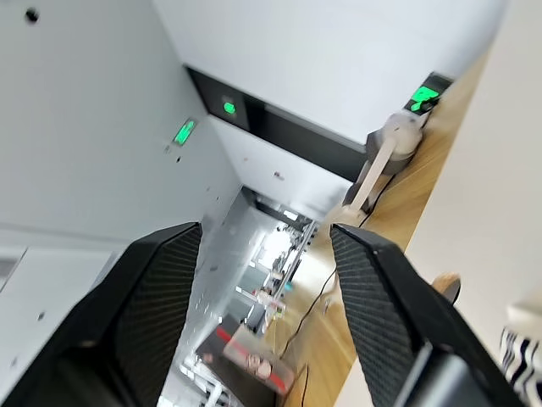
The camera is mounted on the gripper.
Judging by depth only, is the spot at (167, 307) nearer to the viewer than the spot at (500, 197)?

Yes

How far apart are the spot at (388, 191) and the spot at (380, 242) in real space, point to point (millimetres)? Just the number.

634

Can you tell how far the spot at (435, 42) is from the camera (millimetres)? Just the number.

1048

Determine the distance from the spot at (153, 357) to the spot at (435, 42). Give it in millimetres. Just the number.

1422

